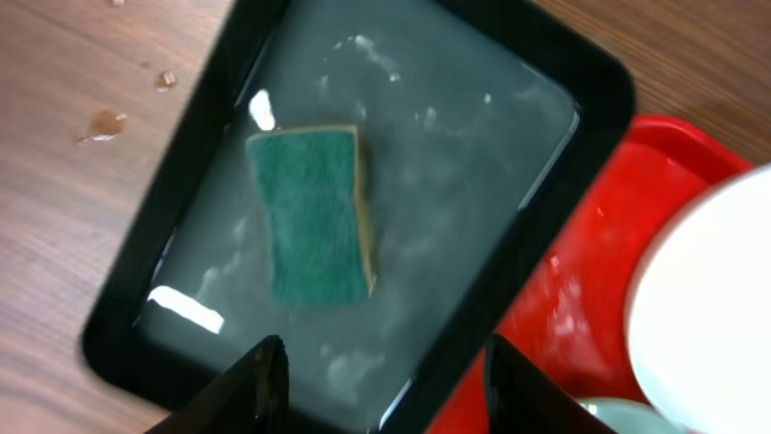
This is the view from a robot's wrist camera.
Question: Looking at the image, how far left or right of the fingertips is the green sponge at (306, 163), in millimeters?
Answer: 39 mm to the left

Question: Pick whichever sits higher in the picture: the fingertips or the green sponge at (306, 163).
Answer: The green sponge at (306, 163)

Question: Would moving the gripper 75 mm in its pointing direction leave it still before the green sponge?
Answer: Yes

